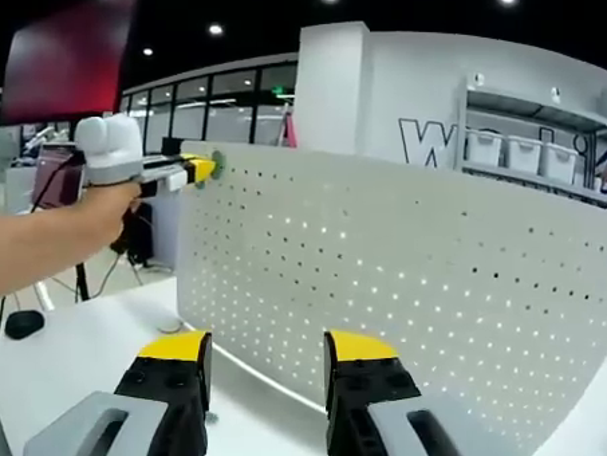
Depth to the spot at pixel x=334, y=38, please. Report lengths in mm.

Approximately 2379 millimetres.

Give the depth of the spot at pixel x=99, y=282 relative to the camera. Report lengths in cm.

Approximately 185.3 centimetres.

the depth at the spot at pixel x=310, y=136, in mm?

Approximately 2706 millimetres.

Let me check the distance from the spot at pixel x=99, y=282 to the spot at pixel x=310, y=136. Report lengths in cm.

Approximately 237.3 centimetres.

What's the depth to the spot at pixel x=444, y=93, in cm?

Approximately 223.4 centimetres.

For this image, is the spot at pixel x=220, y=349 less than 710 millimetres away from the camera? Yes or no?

Yes.

